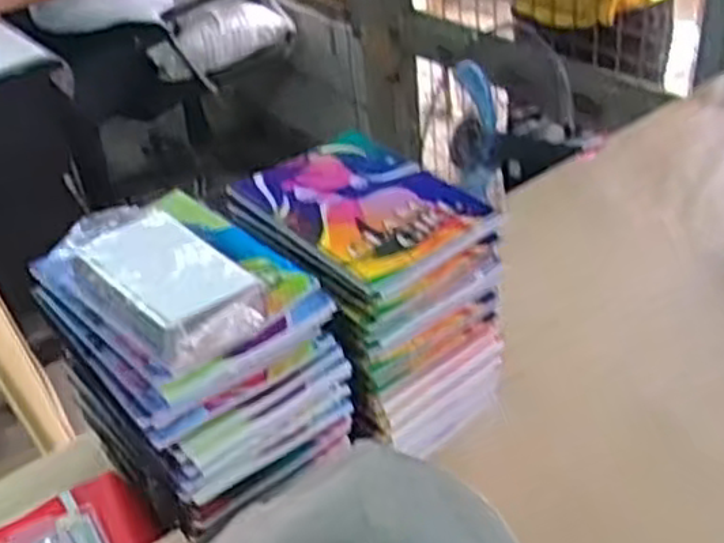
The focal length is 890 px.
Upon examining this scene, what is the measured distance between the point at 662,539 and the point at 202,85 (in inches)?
89.54

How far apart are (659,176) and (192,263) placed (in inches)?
33.62

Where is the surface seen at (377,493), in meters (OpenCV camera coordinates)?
(0.013, 0.186, 0.748)

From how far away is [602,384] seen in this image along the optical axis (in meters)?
0.90

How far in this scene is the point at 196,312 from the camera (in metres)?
0.63

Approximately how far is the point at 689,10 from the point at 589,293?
125.6 cm

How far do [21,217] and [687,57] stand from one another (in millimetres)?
1630

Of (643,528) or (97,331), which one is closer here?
(97,331)

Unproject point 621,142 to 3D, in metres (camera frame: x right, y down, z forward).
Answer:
(0.411, -0.205, 1.410)

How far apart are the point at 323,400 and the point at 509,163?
97.4 centimetres

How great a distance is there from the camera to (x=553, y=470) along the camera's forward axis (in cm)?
83.4

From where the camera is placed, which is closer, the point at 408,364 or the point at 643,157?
the point at 408,364

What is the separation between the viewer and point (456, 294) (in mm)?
779

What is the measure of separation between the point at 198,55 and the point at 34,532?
218.7 centimetres

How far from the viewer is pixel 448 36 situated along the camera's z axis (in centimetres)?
226.6

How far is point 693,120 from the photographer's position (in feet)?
4.66

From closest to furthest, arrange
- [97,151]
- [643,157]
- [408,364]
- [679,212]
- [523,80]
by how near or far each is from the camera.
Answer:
1. [408,364]
2. [679,212]
3. [643,157]
4. [523,80]
5. [97,151]

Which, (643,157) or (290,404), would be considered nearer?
(290,404)

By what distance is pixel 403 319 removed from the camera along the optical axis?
0.74 metres

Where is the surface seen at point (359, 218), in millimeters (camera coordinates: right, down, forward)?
(-2, -46, 778)

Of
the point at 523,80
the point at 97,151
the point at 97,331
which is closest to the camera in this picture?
the point at 97,331

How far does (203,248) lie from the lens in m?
0.69

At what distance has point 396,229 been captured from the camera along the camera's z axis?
2.496 feet
